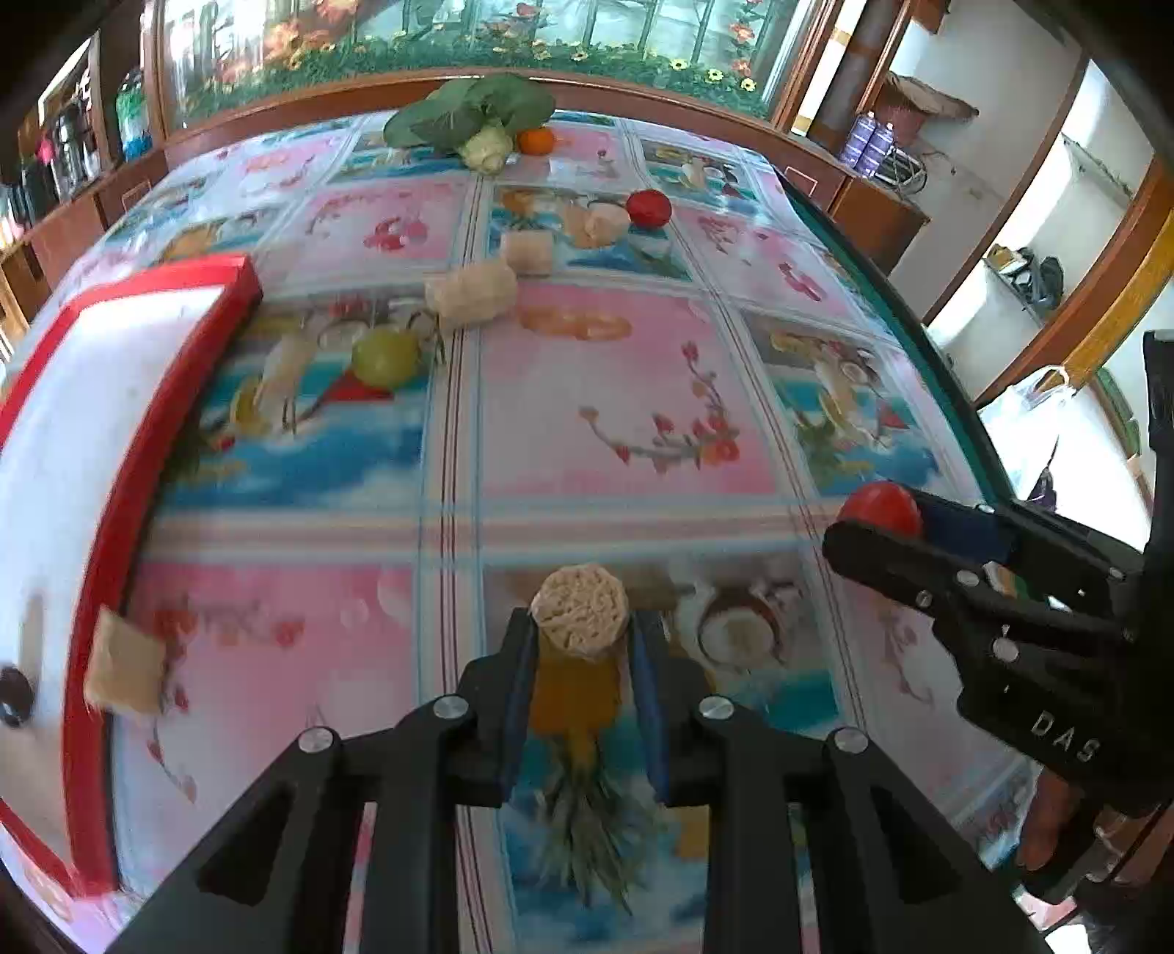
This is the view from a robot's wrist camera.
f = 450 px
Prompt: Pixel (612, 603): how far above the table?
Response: approx. 2.0 cm

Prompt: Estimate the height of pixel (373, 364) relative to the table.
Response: approx. 1.5 cm

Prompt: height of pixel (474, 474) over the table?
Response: approx. 0.0 cm

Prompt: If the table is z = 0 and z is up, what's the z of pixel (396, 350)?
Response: approx. 1.8 cm

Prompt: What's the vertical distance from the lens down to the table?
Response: approx. 13.6 cm

